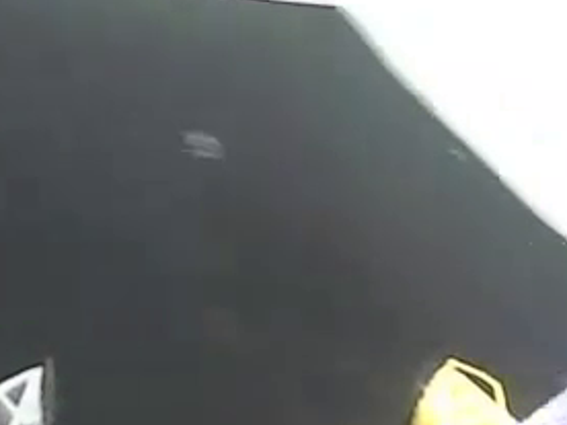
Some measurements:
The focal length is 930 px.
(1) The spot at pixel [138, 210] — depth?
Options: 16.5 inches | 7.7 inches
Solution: 16.5 inches
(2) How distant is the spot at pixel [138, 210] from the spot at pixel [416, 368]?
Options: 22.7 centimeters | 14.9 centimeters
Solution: 14.9 centimeters
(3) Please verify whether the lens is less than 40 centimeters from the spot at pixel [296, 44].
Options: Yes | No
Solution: No
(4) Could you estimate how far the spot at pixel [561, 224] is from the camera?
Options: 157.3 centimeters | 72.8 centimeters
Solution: 72.8 centimeters
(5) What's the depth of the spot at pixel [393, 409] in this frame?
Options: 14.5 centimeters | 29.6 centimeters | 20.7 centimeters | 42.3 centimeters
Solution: 42.3 centimeters
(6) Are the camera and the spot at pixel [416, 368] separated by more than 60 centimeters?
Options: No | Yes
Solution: No
